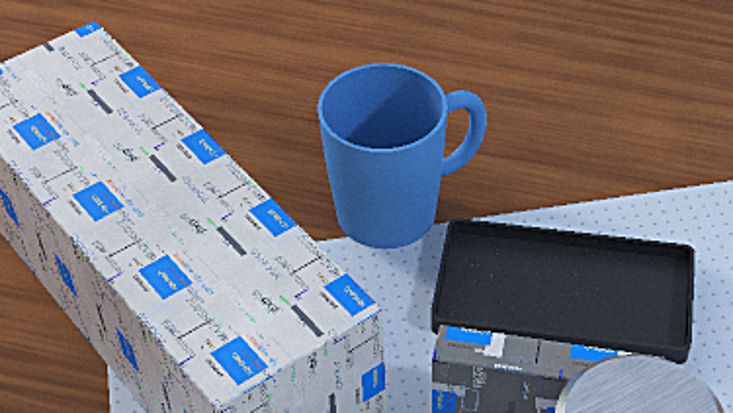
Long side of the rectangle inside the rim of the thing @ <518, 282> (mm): 137 mm
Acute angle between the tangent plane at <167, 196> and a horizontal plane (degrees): 0 deg
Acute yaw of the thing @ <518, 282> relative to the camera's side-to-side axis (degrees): 11 deg
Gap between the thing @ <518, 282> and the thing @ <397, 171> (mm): 11 mm
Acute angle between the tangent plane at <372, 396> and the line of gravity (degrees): 0 deg
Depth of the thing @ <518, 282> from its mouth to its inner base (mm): 10 mm
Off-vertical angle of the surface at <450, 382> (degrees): 0 deg
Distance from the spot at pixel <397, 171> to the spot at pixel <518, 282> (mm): 97 mm
